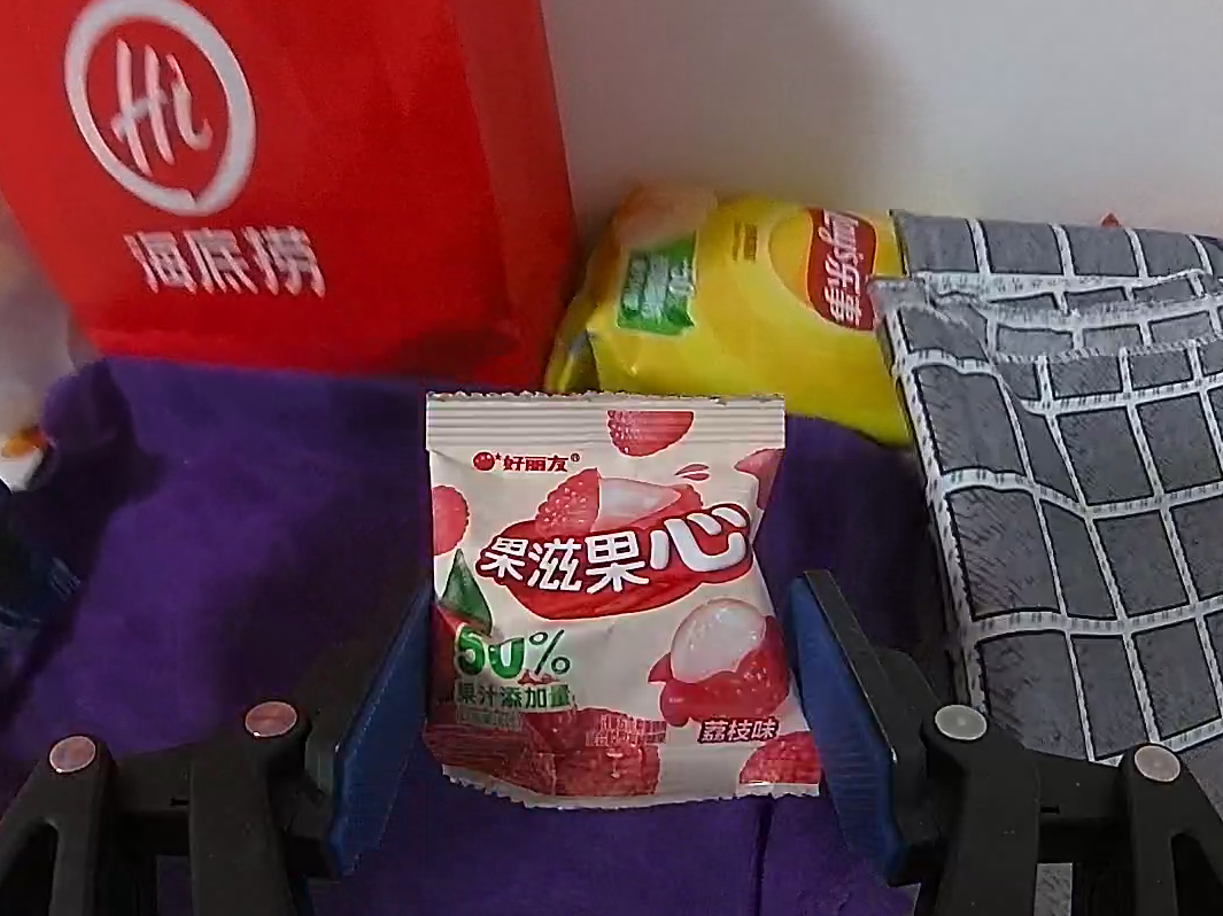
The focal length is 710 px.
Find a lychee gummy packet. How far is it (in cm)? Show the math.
Pixel: (604, 634)
Edges: (436, 600), (769, 600)
Span in the image = 769 - 436 = 333 px
Real span ~ 5.2 cm
Distance from the camera = focal length * real span / span in the image = 710 * 5.2 / 333 = 11.1 cm
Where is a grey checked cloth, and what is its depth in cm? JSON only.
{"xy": [1115, 401], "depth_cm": 21.7}
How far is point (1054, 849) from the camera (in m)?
0.06
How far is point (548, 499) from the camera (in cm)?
11.6
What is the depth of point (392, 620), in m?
0.10
